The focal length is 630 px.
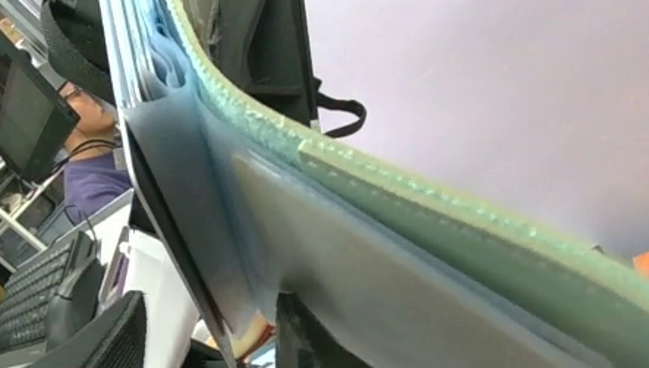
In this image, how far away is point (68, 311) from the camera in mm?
552

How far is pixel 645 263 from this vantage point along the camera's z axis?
0.660 m

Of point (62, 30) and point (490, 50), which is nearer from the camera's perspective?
point (62, 30)

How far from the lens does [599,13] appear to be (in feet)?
1.945

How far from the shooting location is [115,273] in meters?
0.567

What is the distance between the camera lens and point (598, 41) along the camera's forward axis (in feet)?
1.988

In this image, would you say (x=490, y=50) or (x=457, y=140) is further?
(x=457, y=140)

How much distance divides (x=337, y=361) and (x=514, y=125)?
60.1 cm

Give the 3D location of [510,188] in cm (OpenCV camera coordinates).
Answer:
(19.4, 0.6, 70.3)

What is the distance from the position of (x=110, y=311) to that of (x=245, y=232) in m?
0.034

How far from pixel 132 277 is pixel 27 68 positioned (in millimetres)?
258

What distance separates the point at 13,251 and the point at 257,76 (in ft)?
14.727

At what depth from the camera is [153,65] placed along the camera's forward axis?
11.9cm

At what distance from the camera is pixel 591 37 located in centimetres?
60.5

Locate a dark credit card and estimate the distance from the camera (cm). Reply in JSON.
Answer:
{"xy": [172, 208], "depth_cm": 13.3}

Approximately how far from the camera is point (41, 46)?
669 millimetres

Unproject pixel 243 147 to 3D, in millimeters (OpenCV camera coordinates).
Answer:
(-15, -7, 117)

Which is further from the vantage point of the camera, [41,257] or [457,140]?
[41,257]
